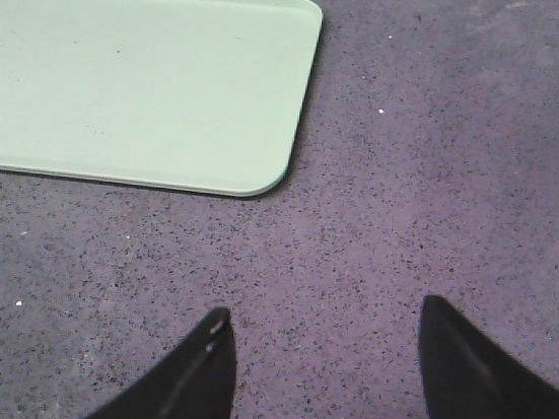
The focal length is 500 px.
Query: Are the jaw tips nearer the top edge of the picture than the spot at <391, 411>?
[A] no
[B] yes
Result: [B] yes
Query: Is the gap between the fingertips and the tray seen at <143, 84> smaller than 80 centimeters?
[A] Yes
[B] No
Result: [A] Yes
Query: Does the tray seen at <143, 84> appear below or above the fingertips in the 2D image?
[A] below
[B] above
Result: [B] above
